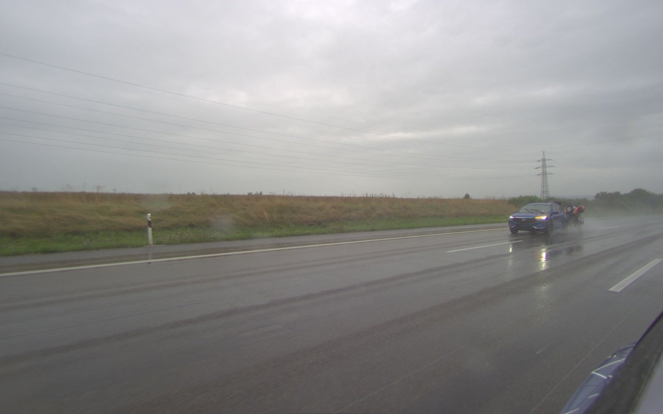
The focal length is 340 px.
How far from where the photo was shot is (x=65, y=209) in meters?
14.4

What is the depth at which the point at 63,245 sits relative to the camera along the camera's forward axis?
454 inches

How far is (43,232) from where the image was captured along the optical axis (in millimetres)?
12693

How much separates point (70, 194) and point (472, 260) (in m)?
20.9

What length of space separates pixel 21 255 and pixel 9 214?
15.5ft

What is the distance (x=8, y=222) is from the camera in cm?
1240

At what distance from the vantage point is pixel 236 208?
19.2m

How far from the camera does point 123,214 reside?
1535cm

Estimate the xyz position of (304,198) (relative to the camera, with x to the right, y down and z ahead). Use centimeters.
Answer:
(-233, -73, 2919)

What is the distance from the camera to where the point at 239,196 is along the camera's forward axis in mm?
25244

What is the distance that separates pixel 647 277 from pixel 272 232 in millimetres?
14572

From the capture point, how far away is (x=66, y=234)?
13031 mm

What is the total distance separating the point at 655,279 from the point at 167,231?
53.0 feet

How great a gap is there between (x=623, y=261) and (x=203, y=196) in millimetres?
18373

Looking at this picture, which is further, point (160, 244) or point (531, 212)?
point (531, 212)

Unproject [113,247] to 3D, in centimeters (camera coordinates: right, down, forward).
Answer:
(-739, 134, 1156)

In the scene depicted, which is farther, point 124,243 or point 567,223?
point 567,223

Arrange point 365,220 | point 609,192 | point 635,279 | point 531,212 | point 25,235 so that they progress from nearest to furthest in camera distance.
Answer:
1. point 635,279
2. point 25,235
3. point 531,212
4. point 365,220
5. point 609,192

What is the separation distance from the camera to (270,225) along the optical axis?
18833mm

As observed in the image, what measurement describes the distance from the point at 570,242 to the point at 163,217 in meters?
17.7

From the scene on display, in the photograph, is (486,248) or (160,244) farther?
(160,244)

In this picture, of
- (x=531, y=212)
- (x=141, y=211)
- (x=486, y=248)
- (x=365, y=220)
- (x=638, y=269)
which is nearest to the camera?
(x=638, y=269)

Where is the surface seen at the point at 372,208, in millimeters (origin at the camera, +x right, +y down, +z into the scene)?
(3129, 96, 26231)
